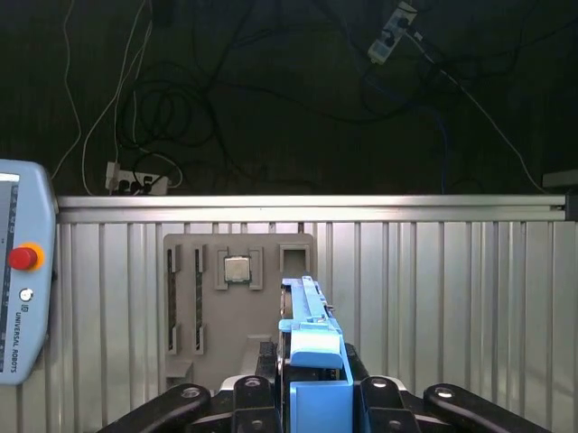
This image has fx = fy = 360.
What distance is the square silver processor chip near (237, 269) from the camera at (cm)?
48.2
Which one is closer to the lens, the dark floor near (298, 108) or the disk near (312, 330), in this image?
disk
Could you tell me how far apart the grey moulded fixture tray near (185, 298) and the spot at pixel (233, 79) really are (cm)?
104.9
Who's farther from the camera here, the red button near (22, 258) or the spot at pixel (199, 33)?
spot at pixel (199, 33)
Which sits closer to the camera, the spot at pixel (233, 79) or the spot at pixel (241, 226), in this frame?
spot at pixel (241, 226)
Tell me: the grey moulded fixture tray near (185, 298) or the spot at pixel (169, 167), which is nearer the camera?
grey moulded fixture tray near (185, 298)
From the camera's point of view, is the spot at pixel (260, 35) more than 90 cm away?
yes
